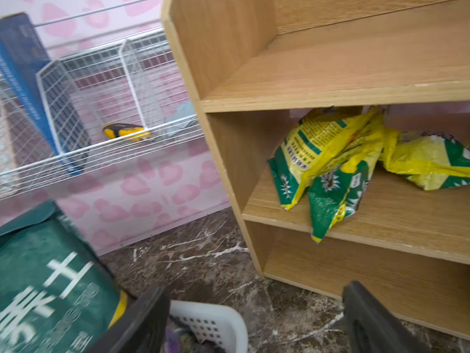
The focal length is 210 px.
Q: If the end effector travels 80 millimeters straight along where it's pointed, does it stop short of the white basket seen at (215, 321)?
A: Yes.
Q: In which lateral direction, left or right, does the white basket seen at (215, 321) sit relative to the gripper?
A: Left.
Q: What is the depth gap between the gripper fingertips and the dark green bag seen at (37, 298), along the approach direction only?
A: 55 millimeters.
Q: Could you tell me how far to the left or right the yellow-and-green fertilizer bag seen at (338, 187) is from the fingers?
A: Right 81 millimeters.
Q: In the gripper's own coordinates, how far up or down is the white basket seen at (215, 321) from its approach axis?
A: Down 195 millimeters.
